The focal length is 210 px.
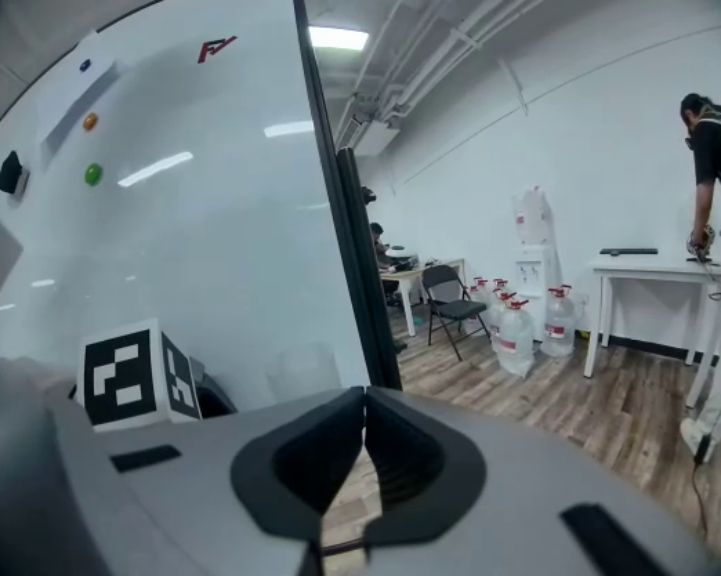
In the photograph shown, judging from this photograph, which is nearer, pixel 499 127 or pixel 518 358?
pixel 518 358

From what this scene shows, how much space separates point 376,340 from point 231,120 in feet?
1.123

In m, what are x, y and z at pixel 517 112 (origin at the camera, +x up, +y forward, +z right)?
(1.662, 1.323, 1.484)

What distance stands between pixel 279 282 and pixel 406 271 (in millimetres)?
2487

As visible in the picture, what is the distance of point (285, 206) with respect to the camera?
8.97 inches

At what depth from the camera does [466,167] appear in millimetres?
2093

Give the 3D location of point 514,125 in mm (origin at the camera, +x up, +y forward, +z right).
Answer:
(1561, 1404, 1474)

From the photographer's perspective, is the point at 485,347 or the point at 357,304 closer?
the point at 357,304

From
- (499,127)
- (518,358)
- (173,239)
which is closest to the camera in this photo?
(173,239)

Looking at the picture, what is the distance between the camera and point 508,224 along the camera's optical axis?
1.809 meters

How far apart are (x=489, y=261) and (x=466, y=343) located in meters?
0.961

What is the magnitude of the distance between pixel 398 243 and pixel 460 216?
5.062 feet

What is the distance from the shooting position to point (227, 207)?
0.692 ft

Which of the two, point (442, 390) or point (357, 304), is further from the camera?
point (442, 390)

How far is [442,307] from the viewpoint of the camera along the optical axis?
6.573ft

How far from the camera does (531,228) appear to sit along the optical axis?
1500mm

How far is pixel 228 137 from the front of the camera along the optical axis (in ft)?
0.657

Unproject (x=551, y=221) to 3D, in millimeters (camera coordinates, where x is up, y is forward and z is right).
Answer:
(585, 1415, 1703)

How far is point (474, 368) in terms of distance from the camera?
1.562 m

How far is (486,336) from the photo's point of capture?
1929 millimetres

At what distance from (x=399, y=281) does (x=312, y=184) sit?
2.423m

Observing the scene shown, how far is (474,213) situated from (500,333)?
1.451m

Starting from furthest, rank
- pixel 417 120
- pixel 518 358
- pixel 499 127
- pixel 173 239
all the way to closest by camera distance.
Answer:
pixel 417 120 → pixel 499 127 → pixel 518 358 → pixel 173 239
